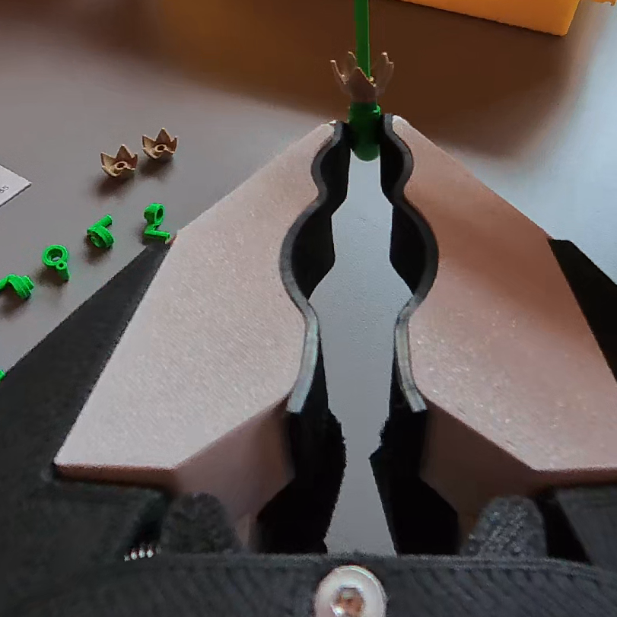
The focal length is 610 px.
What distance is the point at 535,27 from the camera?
0.963ft

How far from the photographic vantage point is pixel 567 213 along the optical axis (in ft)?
0.746

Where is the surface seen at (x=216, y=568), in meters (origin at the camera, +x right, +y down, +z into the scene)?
(-0.007, 0.021, 0.060)

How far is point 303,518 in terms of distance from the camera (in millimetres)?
174

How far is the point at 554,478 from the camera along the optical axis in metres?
0.066

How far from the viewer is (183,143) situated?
258 mm

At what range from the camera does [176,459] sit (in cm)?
7.2

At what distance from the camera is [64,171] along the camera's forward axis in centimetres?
25.2

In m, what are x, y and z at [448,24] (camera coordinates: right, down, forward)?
(0.077, -0.156, 0.305)

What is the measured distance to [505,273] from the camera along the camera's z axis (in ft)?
0.286

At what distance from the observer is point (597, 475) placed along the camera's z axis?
66 mm
